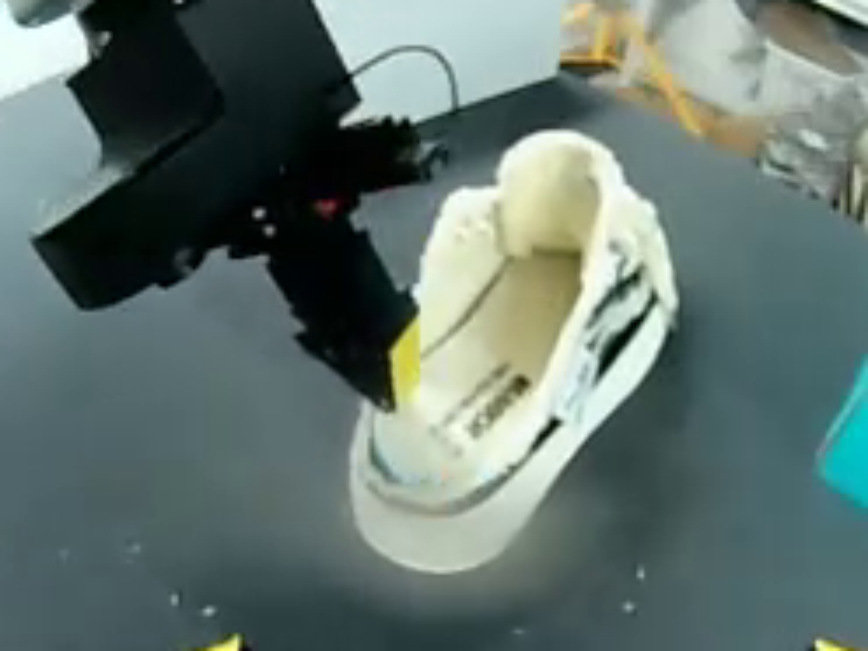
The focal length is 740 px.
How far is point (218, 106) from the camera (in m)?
0.183
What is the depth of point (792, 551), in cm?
34.2
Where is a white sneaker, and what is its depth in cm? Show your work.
Position in the image: (505, 351)
Edge pixels: (357, 523), (628, 184)
Span in the image = √((628 − 357)² + (523 − 184)²) = 434 px
Actual span ≈ 18.5 cm
Distance from the camera = focal length × actual span ÷ span in the image = 740 × 18.5 ÷ 434 = 31.5 cm
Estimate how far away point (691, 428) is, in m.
0.387
